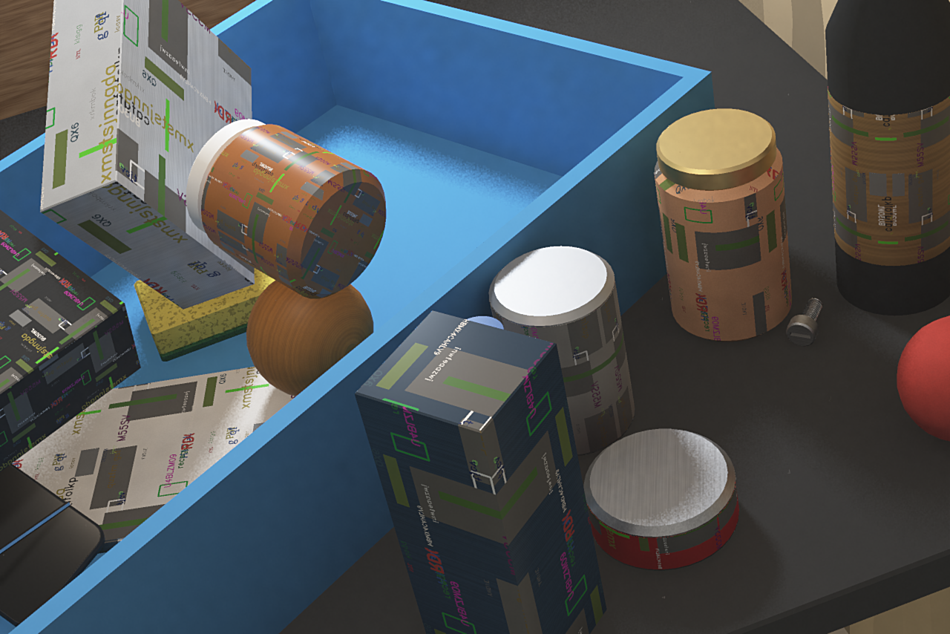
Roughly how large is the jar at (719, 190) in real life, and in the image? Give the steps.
True size ≈ 14.7 cm
Endpoints: (714, 109), (730, 340)
Apparent size = √((730 − 714)² + (340 − 109)²) = 232 px
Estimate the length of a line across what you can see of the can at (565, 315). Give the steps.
True size ≈ 12.2 cm
Endpoints: (527, 252), (631, 421)
Apparent size = √((631 − 527)² + (421 − 252)²) = 198 px
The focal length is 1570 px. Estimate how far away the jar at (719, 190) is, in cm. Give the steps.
Distance = focal length × true size ÷ apparent size = 1570 × 14.7 ÷ 232 = 99.5 cm
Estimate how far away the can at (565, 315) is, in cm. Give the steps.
Distance = focal length × true size ÷ apparent size = 1570 × 12.2 ÷ 198 = 96.7 cm
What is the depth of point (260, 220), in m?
0.937
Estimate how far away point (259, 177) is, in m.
0.943
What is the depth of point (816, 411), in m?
0.946
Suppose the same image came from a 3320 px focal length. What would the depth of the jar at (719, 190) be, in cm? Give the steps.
Distance = focal length × true size ÷ apparent size = 3320 × 14.7 ÷ 232 = 210.4 cm
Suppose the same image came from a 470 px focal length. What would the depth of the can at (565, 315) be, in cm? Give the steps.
Distance = focal length × true size ÷ apparent size = 470 × 12.2 ÷ 198 = 29.0 cm
